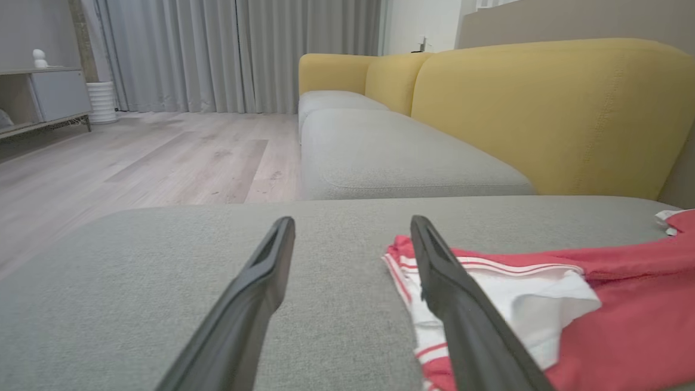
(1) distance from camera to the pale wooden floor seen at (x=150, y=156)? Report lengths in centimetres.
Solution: 182.2cm.
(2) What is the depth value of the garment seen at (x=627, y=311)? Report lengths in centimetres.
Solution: 22.7cm.
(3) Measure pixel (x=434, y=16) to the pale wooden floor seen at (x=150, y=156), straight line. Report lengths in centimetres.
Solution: 208.9cm.
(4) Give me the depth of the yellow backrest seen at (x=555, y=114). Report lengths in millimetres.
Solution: 705mm.
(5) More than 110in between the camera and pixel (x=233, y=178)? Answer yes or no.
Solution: No.
